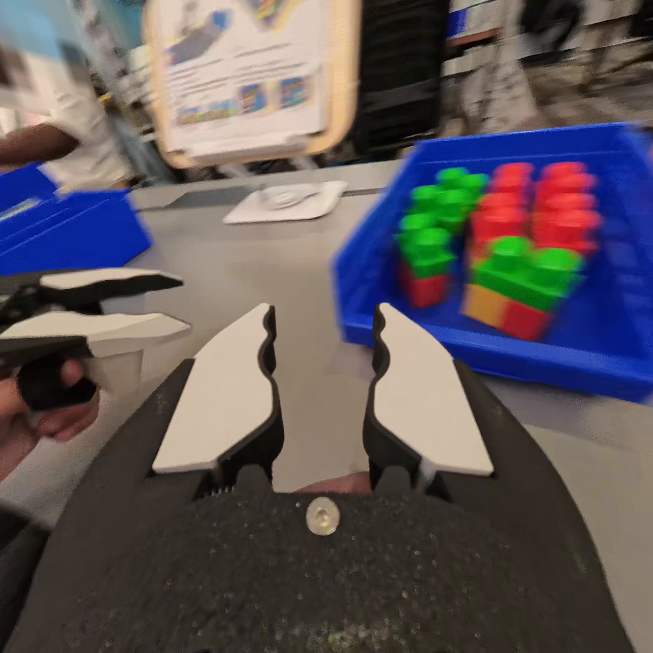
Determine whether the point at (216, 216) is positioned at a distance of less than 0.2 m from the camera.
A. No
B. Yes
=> A
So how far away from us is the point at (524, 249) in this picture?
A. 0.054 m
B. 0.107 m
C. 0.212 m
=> C
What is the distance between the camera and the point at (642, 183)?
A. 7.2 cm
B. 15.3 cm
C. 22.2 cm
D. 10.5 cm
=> C
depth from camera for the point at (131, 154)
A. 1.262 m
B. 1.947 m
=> A
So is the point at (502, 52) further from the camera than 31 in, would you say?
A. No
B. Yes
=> B
